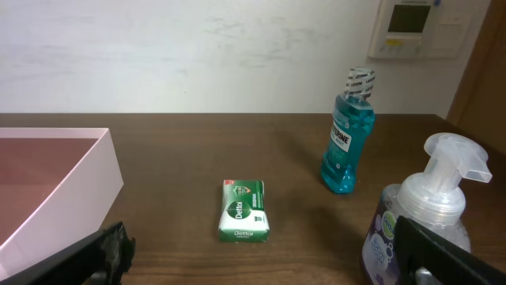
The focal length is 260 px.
Input: A robot must reject the incorrect claim about distance to the camera. Which does it reject: the wall thermostat is nearer or the pump bottle located at <425, 199> is nearer?
Output: the wall thermostat is nearer
Input: Keeping the wall thermostat visible while masking the green soap packet located at <243, 226>, from which side of the image should a card slide in: left or right?
Output: left
Input: If the robot grabbed at the view's centre and missed the pump bottle located at <425, 199>, on which side of the pump bottle located at <425, 199> did that attempt land, left or right?
Output: left
Input: After mirroring the image left-to-right, would the green soap packet located at <243, 226> sit to the right or left of the pump bottle located at <425, 199>?
Output: right
Input: Discarding the one that sits lower in the picture, which of the teal mouthwash bottle located at <353, 113> or the green soap packet located at <243, 226> is kept?
Output: the teal mouthwash bottle
Input: Sorting by position in the frame with the highest in the image listed first, which of the wall thermostat or the pump bottle located at <425, 199> comes first?
Output: the wall thermostat
